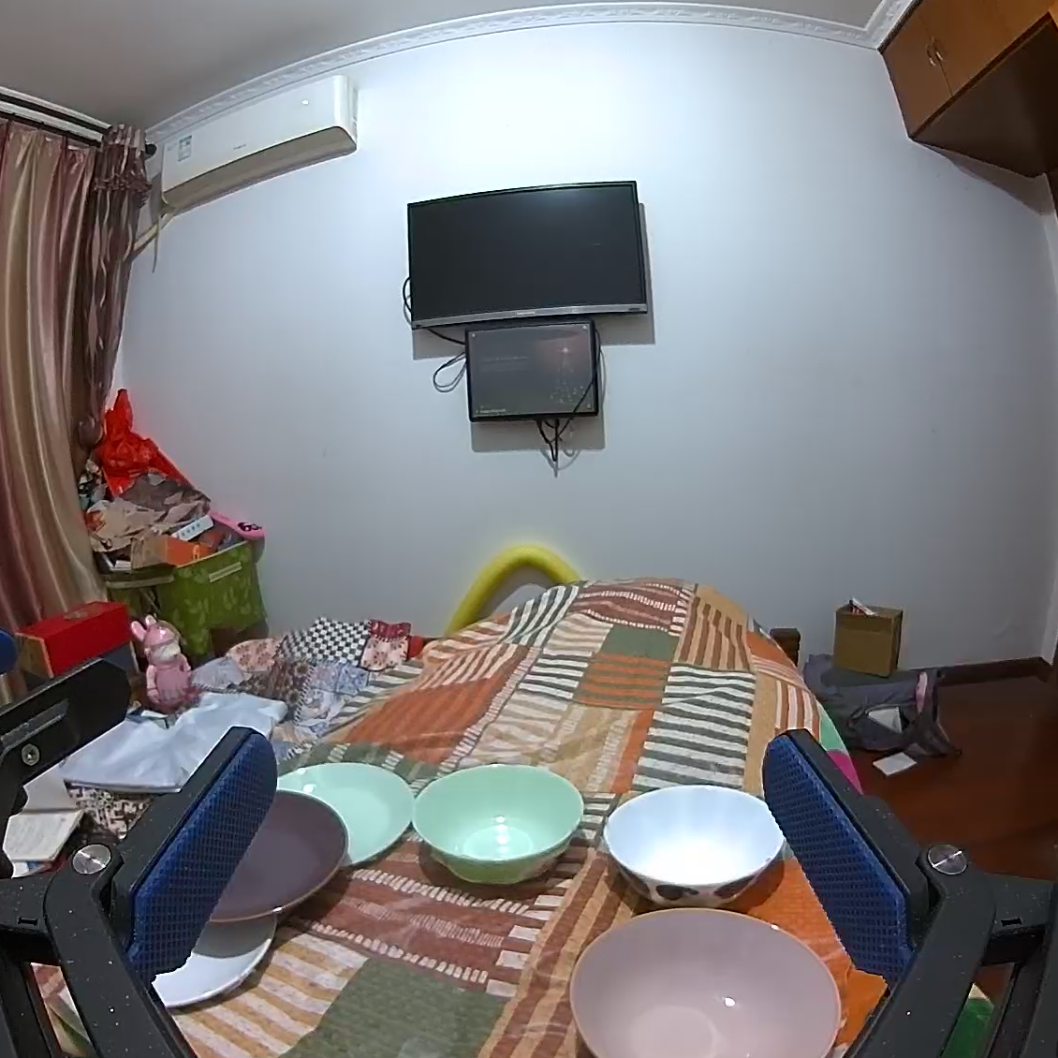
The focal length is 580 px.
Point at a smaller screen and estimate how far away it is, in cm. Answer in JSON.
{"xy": [530, 370], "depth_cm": 162.5}
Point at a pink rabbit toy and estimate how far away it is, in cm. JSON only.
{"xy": [167, 671], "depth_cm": 110.3}
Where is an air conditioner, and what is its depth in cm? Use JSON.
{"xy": [260, 136], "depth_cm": 146.6}
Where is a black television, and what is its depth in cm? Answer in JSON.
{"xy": [526, 253], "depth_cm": 153.9}
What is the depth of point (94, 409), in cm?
174.6
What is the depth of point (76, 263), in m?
1.499
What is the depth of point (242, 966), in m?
0.306
